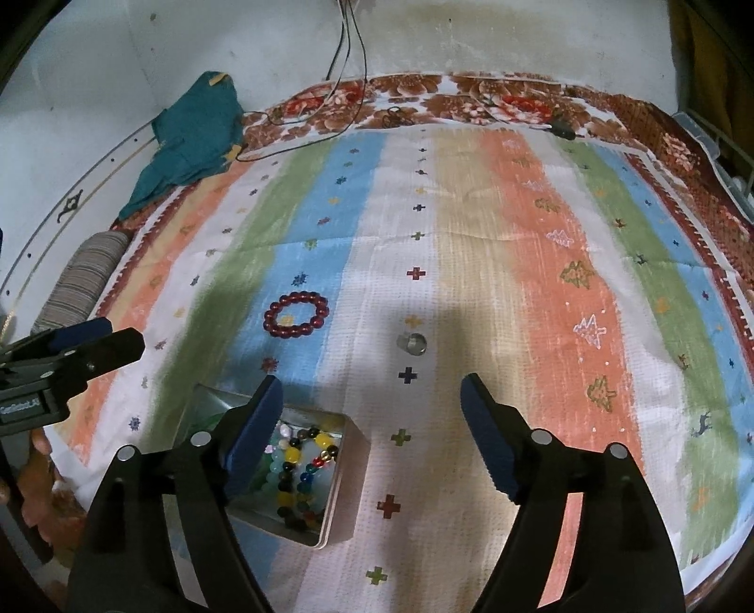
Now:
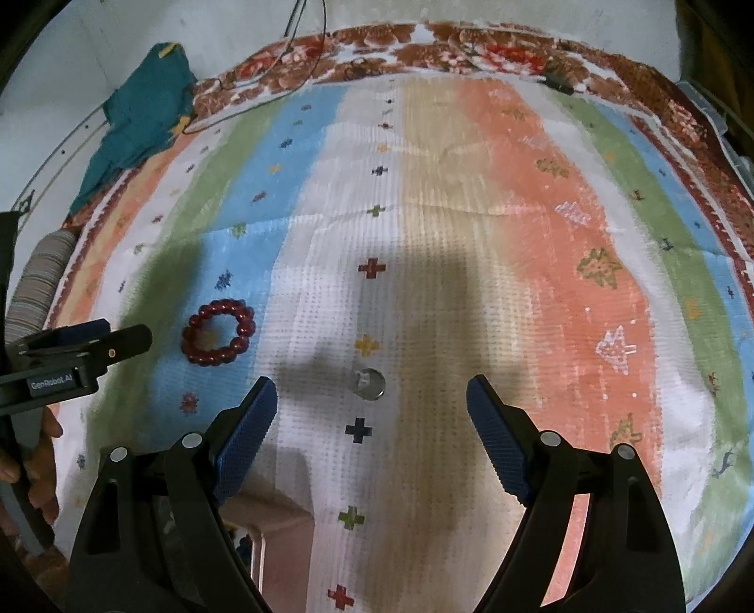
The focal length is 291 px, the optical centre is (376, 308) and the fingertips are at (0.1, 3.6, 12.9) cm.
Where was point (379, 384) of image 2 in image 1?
[422, 345]
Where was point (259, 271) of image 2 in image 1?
[331, 273]
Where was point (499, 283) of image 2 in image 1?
[503, 284]
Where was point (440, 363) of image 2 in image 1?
[464, 332]
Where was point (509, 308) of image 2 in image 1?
[510, 299]
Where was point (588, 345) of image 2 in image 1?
[567, 326]
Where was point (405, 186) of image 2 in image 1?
[438, 220]
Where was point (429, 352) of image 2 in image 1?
[456, 325]
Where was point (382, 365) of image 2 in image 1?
[424, 333]
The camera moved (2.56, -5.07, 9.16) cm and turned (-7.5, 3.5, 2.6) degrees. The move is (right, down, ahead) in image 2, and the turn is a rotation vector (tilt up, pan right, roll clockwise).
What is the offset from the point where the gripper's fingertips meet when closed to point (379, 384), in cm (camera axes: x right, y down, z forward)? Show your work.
Same point in image 1: (422, 345)
Lens distortion: small
Without the rotation = (422, 345) rotated by (7.5, -3.5, -2.6) degrees = (404, 305)
Parallax in y = 305 − 384 = -79 px
Pixels from centre = 305 − 308 = -3 px
Depth = (focal length × move down − pixels from centre × move ahead) ÷ parallax = (291 × (-5.07) − (-3) × 9.16) ÷ (-79) = (-1475.37 − (-27.48)) ÷ (-79) = -1447.89 ÷ (-79) = 18.3 cm
Right of the camera = (x − centre x) × depth ÷ focal length = (379 − 376) × 18.3 ÷ 291 = 0.2 cm
Down from the camera = (y − centre y) × depth ÷ focal length = (384 − 308) × 18.3 ÷ 291 = 4.8 cm
Offset = (right, down, depth) − fingertips = (0.2, 4.8, 18.3) − (0.1, 3.6, 12.9) = (0.1, 1.2, 5.4) cm
Between the fingers? no
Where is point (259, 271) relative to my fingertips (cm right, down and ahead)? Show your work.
Same point in image 1: (331, 273)
Lens distortion: too large to triangulate
Estimated depth ≈ 23.9 cm
Right of the camera ≈ -10.3 cm
Down from the camera ≈ -3.2 cm
Offset = (right, down, depth) − fingertips = (-10.3, -3.2, 23.9) − (0.1, 3.6, 12.9) = (-10.4, -6.8, 11.0) cm
Between the fingers? no
